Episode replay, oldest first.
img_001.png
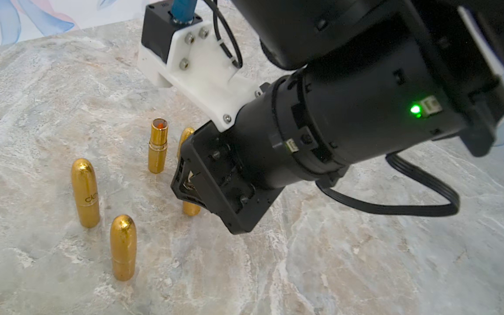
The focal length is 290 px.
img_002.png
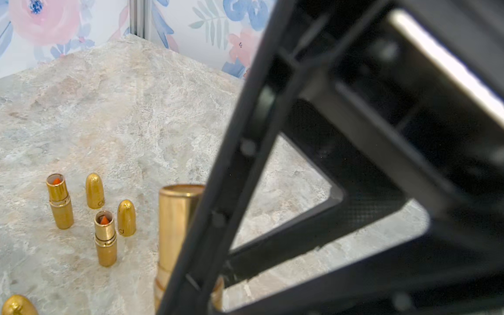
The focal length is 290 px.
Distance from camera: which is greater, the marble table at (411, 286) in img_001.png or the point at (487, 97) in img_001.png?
marble table at (411, 286) in img_001.png

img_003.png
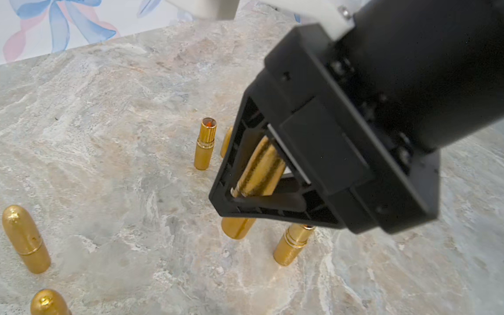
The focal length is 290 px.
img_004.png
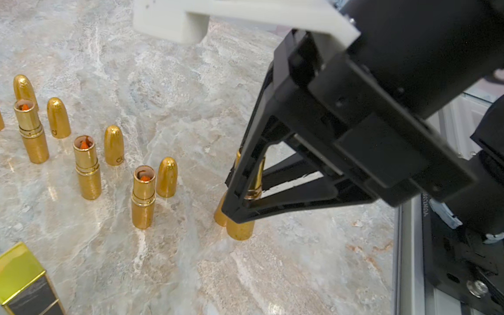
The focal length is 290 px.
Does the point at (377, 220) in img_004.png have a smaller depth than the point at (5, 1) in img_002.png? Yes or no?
Yes.

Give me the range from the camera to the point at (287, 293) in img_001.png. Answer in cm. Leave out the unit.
27.2

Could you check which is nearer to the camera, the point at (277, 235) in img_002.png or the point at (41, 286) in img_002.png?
point at (277, 235) in img_002.png

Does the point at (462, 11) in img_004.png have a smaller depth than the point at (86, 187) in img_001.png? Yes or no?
Yes.

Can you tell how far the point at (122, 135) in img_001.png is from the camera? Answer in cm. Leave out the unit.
33.2

